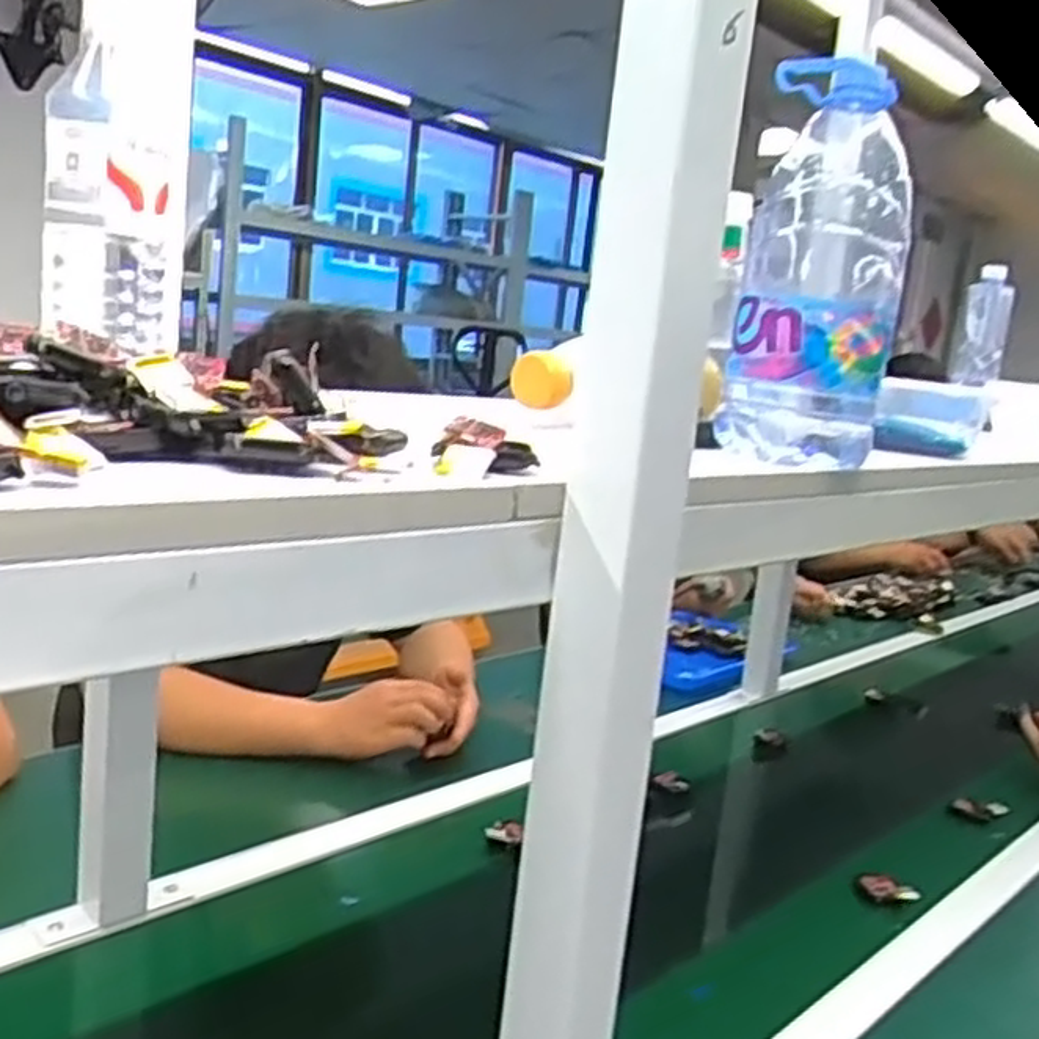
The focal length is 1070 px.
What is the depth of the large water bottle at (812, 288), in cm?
67.7
